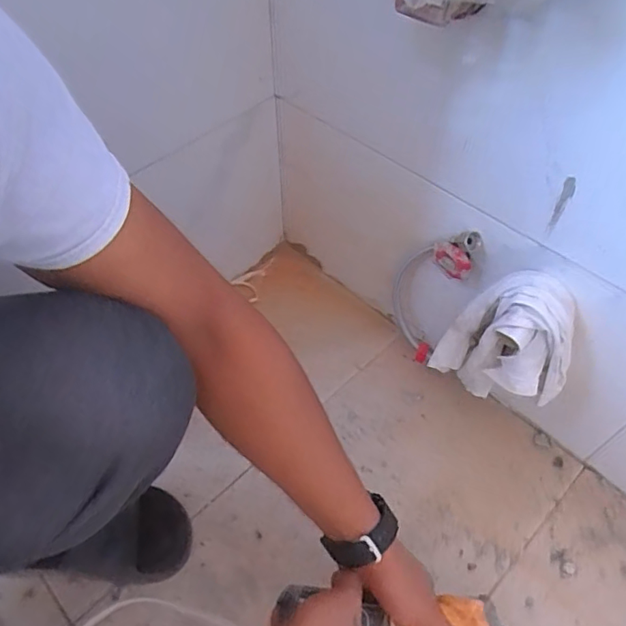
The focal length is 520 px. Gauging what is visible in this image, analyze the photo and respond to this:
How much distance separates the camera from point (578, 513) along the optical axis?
65.3 centimetres

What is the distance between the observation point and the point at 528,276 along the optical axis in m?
0.551

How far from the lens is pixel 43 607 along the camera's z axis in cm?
60.6

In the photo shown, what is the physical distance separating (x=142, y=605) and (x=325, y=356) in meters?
0.398

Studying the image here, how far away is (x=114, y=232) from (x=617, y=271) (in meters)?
0.443

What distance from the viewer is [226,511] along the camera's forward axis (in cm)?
65.7

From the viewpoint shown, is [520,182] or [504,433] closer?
[520,182]

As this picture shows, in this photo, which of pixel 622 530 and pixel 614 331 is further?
pixel 622 530

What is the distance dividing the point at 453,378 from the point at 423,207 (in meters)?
0.286

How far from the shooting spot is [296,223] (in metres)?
0.863

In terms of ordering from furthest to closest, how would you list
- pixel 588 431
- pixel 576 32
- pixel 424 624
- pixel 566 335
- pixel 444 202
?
pixel 588 431
pixel 444 202
pixel 566 335
pixel 424 624
pixel 576 32

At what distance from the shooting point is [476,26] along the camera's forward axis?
0.458 m

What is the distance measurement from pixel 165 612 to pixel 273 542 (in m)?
0.140

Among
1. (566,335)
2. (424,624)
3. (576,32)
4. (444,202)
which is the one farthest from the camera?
(444,202)

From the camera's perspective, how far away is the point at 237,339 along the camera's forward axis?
39.5cm

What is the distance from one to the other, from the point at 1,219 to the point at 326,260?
62.1 cm

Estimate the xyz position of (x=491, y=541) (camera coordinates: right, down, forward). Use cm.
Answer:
(21.8, 27.9, 63.7)

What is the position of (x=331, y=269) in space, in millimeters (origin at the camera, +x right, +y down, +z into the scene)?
(31, -73, 872)

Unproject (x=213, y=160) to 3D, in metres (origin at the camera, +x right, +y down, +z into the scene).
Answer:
(-0.129, -0.197, 0.675)

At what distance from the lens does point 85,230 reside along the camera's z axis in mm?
294

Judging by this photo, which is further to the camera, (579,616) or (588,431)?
(588,431)

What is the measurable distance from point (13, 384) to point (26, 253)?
7.4cm

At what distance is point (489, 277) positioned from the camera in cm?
60.8
